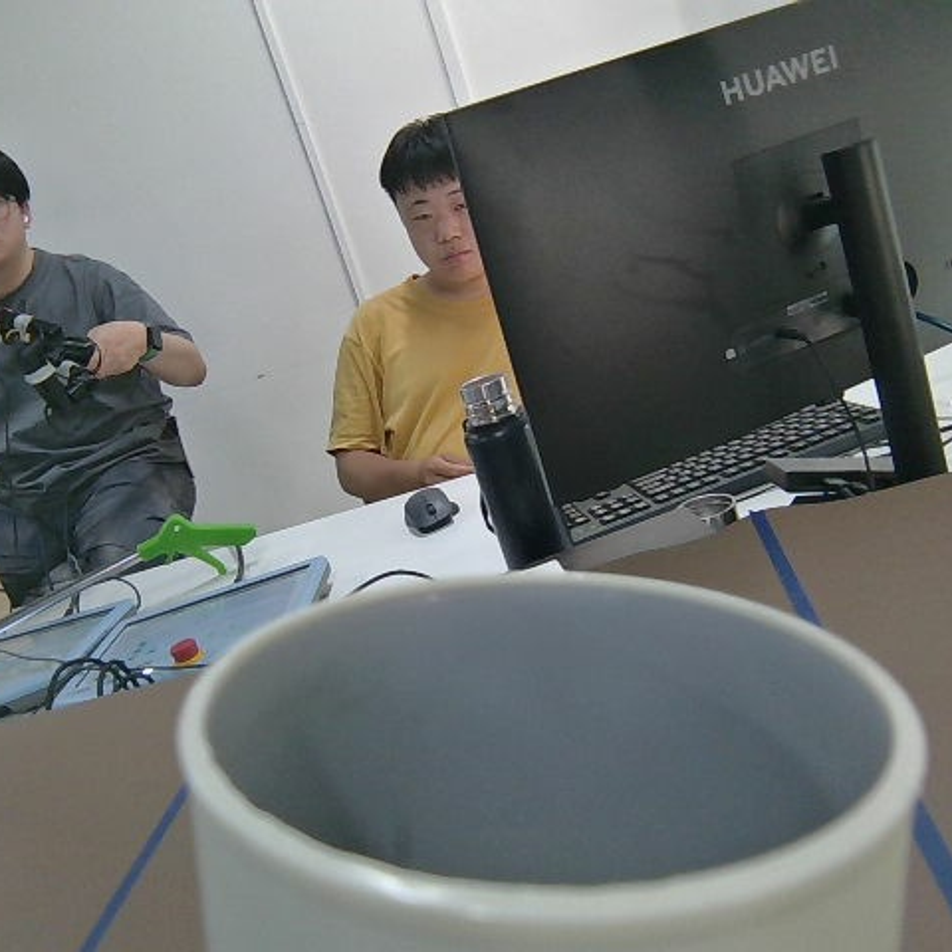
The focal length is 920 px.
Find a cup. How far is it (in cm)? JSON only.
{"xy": [570, 762], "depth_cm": 14.0}
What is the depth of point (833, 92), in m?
0.73
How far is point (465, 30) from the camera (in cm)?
234.6
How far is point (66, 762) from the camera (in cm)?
68.5
